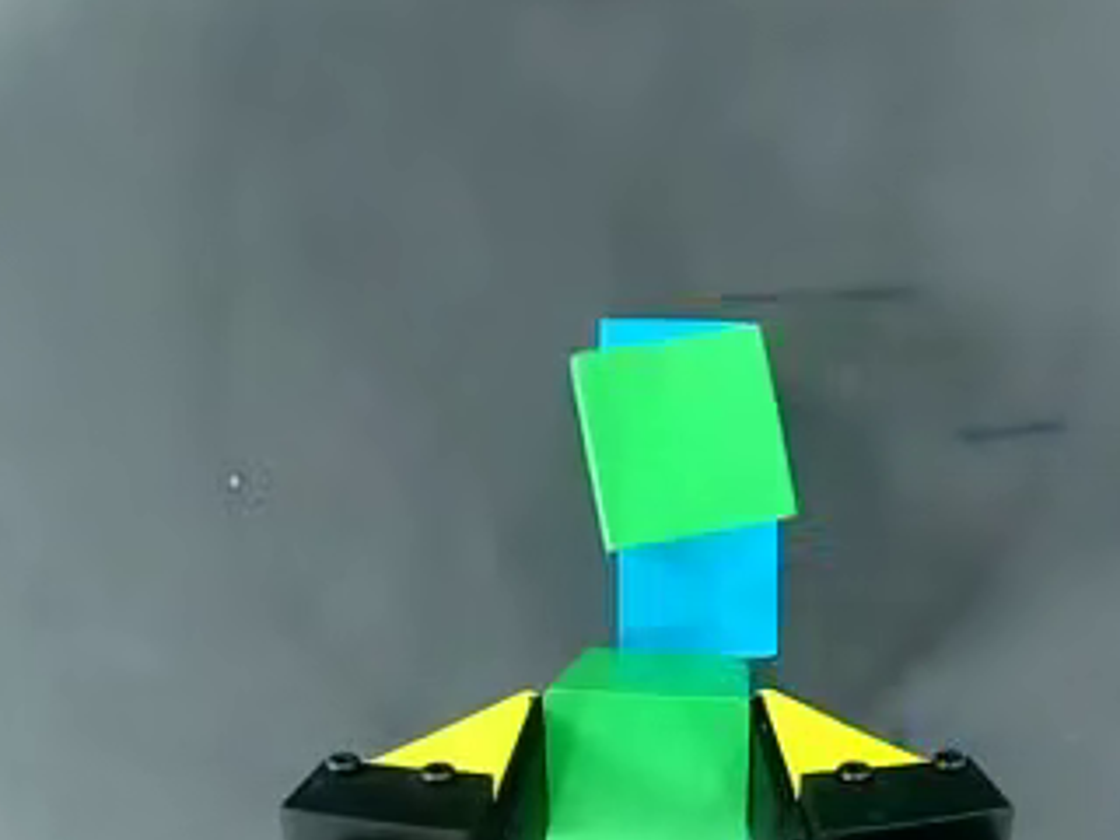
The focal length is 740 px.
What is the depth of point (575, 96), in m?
0.175
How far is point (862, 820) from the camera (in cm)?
6.4
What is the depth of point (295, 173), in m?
0.168
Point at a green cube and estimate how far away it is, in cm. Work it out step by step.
Pixel: (677, 414)
Edges: (585, 454), (777, 419)
Apparent size = √((777 - 585)² + (454 - 419)²) = 195 px
True size ≈ 2.9 cm
Distance = focal length × true size / apparent size = 740 × 2.9 / 195 = 11.0 cm
